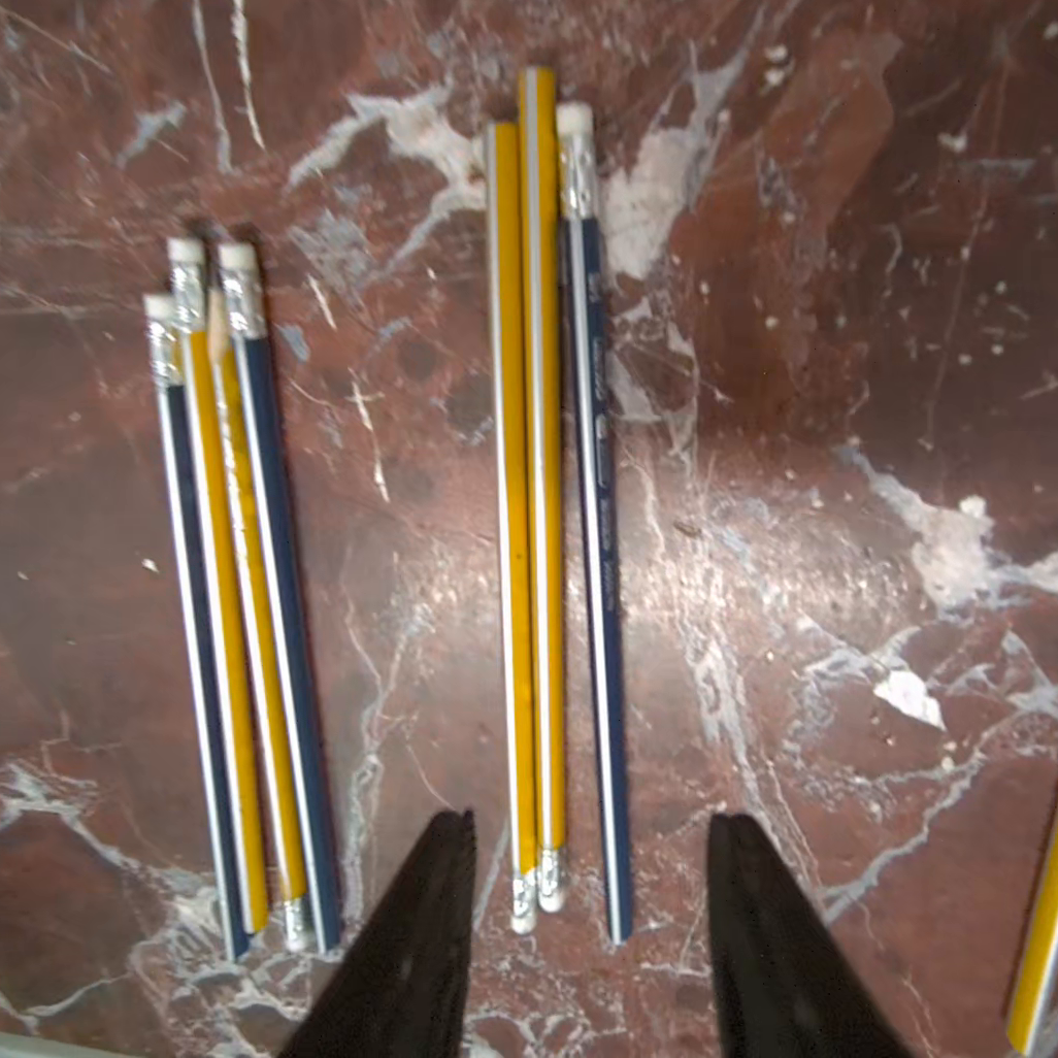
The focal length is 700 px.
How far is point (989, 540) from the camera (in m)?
0.14
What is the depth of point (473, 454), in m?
0.16
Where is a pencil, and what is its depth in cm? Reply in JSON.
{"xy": [236, 256], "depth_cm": 15.5}
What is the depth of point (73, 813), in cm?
22.3
